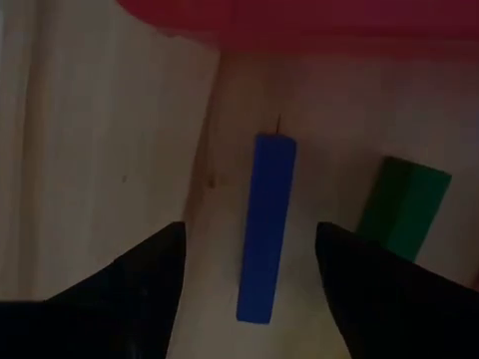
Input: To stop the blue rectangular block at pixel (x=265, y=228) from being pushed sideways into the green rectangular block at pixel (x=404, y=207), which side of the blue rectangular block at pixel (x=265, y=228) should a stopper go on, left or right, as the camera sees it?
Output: right
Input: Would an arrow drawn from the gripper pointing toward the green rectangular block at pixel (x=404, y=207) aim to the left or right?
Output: right
